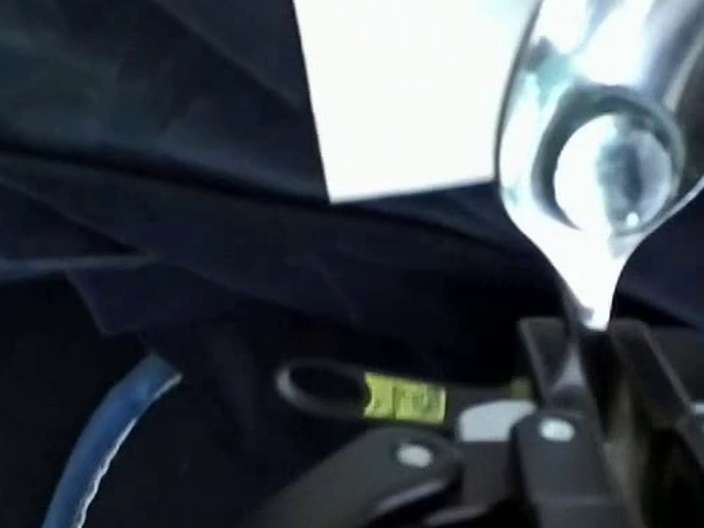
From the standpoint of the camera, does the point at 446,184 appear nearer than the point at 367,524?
No

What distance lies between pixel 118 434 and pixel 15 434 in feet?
0.171

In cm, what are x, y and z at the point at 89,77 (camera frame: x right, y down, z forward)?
(-7.6, -5.4, 29.9)

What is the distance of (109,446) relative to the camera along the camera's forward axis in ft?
1.322

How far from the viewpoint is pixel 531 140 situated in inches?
5.65

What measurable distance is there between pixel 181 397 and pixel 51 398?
0.059 meters

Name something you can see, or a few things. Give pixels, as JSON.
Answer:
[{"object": "black bag", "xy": [198, 524]}]

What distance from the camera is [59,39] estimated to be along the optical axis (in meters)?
0.293

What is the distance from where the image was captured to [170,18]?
27.5cm

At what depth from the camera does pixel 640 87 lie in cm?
13.9

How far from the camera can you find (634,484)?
13.8cm

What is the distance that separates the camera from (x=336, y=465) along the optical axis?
4.64 inches

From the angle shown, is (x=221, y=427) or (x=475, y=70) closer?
(x=475, y=70)

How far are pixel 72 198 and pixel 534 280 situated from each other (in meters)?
0.150

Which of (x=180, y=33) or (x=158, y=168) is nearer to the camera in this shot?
(x=180, y=33)

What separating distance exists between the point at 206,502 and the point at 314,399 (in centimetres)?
9.2

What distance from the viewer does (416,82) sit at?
0.267 m

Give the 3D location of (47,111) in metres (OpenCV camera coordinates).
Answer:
(-0.093, -0.047, 0.315)
